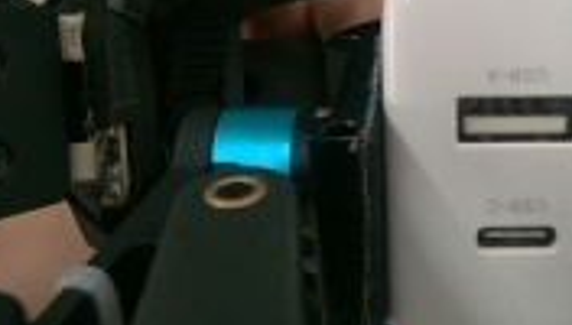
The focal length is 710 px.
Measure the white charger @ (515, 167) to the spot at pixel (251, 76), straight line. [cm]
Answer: 10.0
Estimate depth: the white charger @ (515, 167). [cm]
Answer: 9.0
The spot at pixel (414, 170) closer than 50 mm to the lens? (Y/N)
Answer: N
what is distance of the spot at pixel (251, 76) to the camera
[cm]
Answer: 17.9
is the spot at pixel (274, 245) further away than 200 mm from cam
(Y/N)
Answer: N
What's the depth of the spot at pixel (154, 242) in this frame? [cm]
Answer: 8.2
